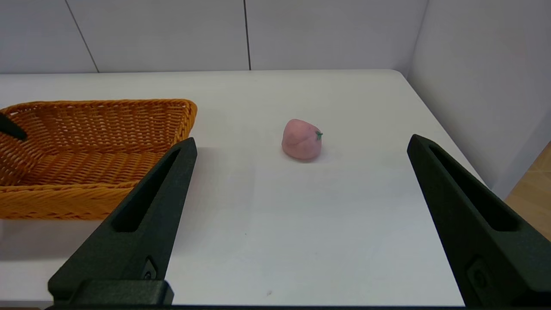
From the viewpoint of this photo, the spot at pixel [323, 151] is 41.1 centimeters away.
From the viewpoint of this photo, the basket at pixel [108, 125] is 40.0 centimeters away.
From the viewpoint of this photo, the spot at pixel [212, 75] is 64.8 centimeters away.
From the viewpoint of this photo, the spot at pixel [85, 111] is 39.2 centimeters away.
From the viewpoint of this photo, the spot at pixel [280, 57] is 63.3 centimeters away.
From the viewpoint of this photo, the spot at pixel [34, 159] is 40.1 centimeters away.
